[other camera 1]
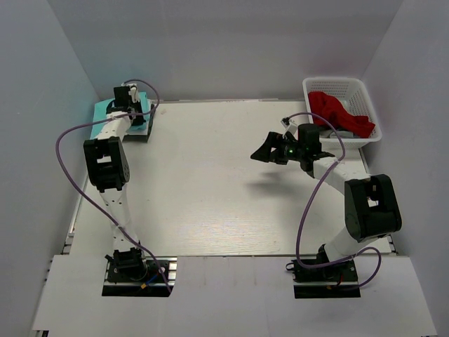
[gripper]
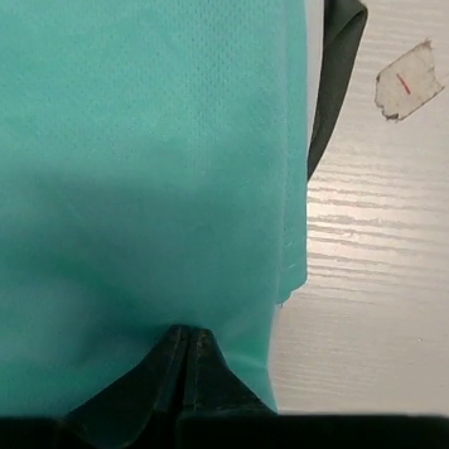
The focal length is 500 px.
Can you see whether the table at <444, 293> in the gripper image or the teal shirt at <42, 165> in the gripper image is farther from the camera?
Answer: The table
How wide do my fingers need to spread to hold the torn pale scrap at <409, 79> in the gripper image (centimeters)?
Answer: Around 2.8 centimeters
